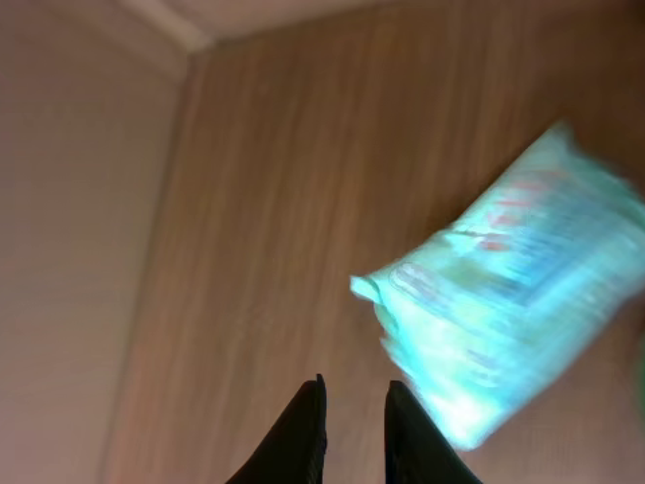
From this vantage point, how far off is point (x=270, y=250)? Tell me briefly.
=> Roughly 29.2 cm.
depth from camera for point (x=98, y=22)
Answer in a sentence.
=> I'd say 31.6 cm.
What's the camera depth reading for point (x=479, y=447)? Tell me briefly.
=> About 19.5 cm from the camera.
